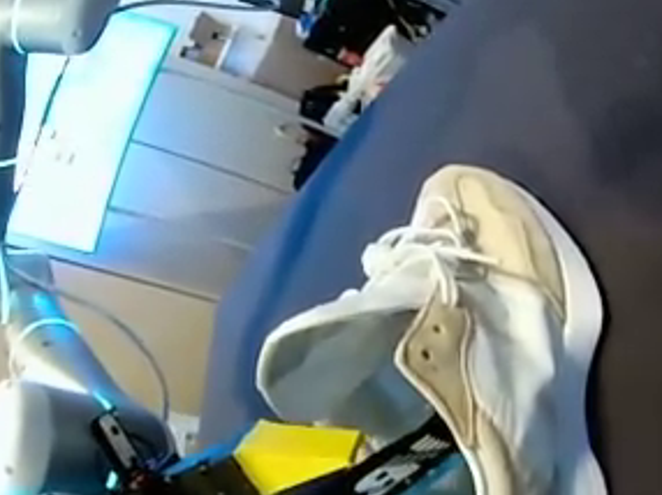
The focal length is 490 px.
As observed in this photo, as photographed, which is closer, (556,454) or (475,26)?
(556,454)

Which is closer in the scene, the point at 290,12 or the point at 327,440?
the point at 327,440

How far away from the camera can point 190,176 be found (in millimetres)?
2598

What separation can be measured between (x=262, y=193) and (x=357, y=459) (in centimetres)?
267.8

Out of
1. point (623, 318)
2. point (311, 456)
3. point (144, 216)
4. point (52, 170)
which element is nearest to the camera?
point (311, 456)

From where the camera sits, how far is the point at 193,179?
2.596 metres

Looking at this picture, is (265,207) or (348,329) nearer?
(348,329)

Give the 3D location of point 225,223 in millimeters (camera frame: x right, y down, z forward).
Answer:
(-563, -142, 2601)

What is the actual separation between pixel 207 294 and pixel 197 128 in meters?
1.013

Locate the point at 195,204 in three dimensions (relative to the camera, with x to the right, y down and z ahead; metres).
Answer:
(-0.718, -0.247, 2.553)

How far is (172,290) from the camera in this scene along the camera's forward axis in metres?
2.270

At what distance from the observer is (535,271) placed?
0.739ft

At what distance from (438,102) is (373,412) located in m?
0.349

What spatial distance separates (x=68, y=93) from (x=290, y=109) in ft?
5.222

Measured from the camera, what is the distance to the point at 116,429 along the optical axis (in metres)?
0.182

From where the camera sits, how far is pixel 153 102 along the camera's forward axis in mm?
2616

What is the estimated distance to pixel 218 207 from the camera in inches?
102.83

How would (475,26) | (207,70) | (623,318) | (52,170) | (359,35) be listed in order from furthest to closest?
(207,70) > (359,35) > (52,170) > (475,26) > (623,318)

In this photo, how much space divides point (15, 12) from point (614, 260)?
62.7 cm

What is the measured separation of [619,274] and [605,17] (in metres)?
0.204

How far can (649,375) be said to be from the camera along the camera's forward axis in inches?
7.44

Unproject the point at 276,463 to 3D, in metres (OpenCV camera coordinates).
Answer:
(-0.019, 0.073, 0.154)

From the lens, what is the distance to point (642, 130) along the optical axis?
0.783 feet
